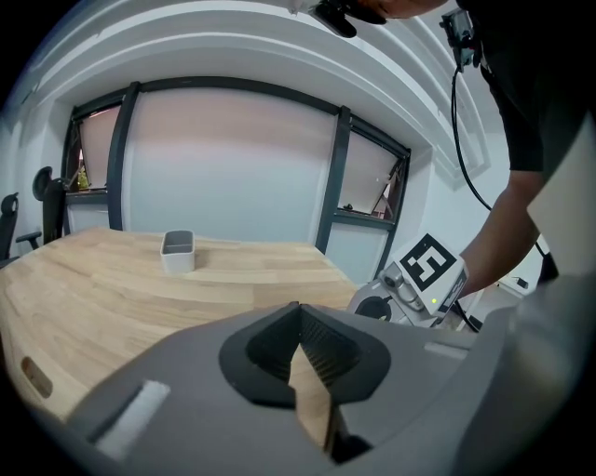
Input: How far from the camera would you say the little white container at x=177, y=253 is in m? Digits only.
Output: 0.308
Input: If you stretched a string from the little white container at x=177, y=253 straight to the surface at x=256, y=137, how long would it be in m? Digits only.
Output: 0.957
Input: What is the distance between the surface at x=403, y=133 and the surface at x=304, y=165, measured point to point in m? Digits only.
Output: 1.117
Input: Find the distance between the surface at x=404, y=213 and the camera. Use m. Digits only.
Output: 1.412
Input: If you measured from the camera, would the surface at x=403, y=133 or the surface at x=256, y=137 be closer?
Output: surface at x=256, y=137
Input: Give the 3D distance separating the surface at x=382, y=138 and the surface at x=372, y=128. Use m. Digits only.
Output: 0.156
